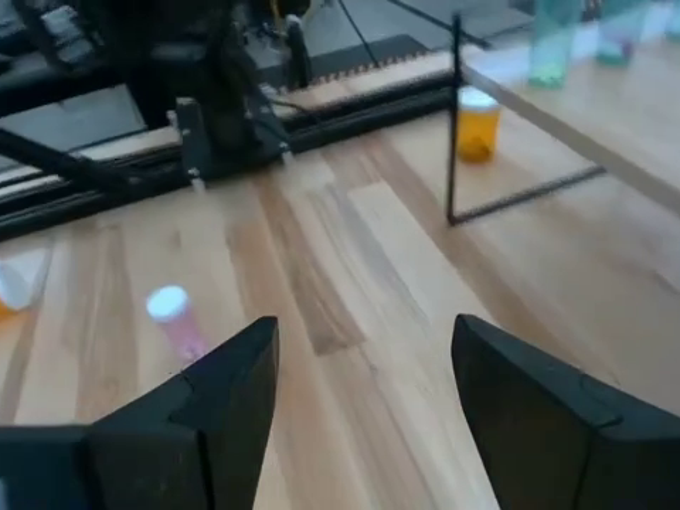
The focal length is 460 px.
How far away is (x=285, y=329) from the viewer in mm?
356

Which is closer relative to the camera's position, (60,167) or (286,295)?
(286,295)

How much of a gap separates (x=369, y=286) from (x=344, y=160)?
0.20 meters

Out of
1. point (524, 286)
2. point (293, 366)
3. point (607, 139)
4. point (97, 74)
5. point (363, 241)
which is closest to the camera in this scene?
point (607, 139)

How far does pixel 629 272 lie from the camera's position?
0.36 meters

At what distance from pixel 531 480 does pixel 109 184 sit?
0.52m

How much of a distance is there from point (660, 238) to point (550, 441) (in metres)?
0.39

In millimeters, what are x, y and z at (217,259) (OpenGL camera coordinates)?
(-115, -5, -425)

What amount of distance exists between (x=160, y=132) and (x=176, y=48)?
232mm

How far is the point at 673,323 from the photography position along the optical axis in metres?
0.32

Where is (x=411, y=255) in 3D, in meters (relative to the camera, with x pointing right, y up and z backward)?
(0.061, -0.001, -0.399)

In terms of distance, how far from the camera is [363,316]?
356 mm

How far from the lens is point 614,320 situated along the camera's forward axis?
0.33 metres

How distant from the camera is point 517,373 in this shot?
0.253ft

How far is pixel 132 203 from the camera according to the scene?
0.52m

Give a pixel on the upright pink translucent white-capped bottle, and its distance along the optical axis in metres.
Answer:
(173,319), 0.303 metres

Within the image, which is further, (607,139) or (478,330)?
(607,139)

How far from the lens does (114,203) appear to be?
1.669 ft
